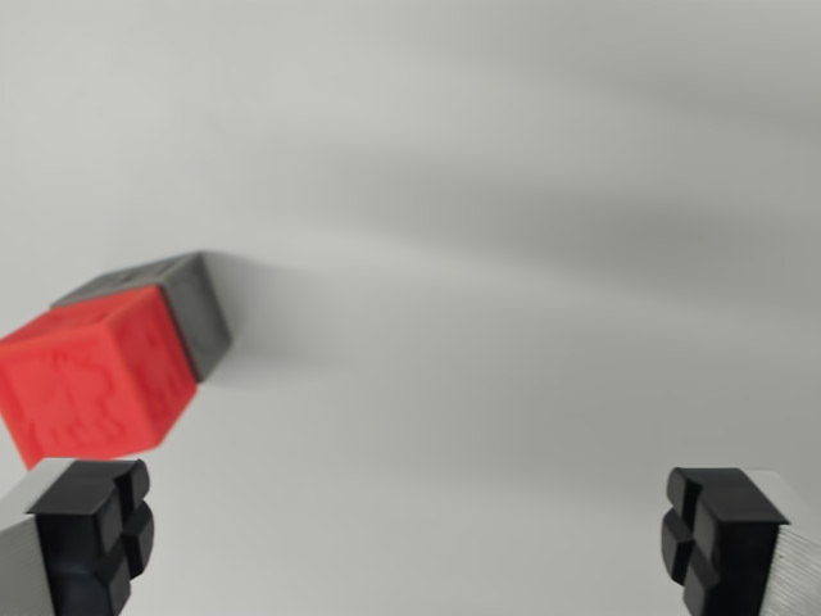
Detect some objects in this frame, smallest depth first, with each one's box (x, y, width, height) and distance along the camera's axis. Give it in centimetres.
- red block: [0, 286, 196, 182], 24.6 cm
- gray block: [53, 253, 178, 128], 31.1 cm

